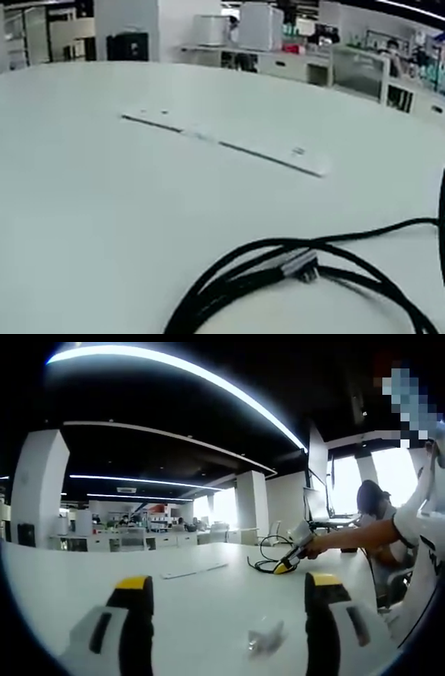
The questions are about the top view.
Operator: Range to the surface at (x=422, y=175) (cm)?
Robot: I'd estimate 33.0 centimeters.
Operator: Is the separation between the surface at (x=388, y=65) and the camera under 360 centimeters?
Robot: yes
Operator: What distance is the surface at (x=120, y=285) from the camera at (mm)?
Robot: Close to 147 millimeters.
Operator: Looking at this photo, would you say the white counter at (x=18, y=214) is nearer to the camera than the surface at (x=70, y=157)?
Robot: yes
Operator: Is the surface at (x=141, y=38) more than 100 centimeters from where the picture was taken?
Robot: yes
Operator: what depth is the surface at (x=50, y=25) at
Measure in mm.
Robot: About 5353 millimeters.
